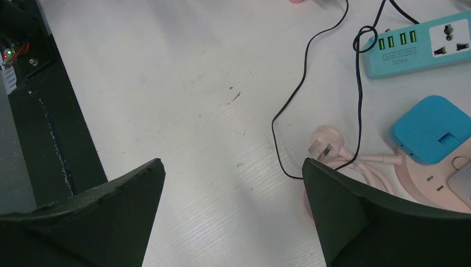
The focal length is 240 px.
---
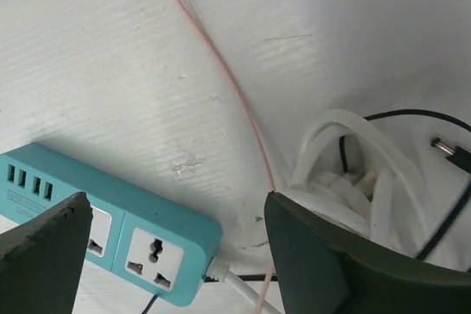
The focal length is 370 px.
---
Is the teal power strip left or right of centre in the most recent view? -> left
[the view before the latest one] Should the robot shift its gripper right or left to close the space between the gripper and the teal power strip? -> right
